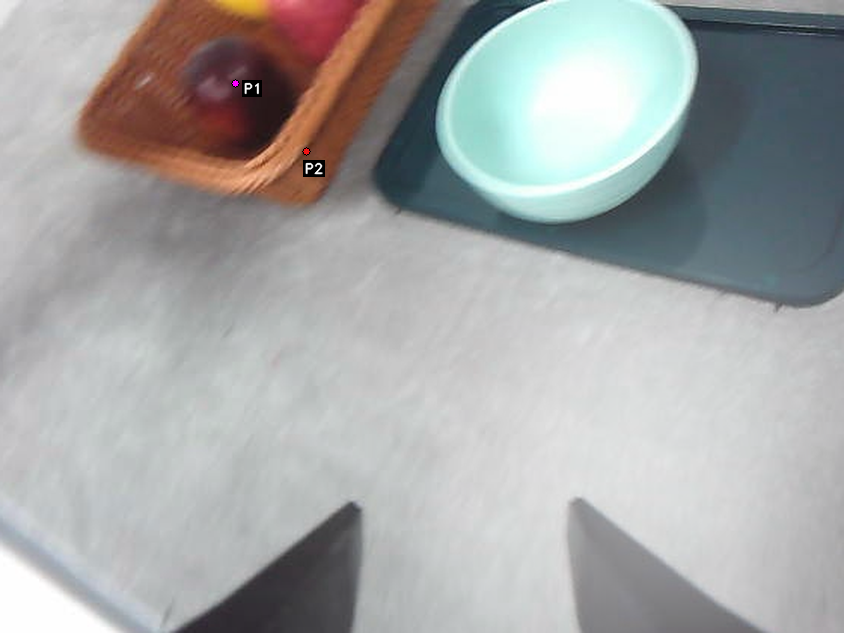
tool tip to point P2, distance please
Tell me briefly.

Close to 31.8 cm.

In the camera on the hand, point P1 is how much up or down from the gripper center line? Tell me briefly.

Jog 7.9 cm up.

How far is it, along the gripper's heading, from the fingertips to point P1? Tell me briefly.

Around 34.9 cm forward.

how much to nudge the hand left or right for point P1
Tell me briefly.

About 13.8 cm to the left, I think.

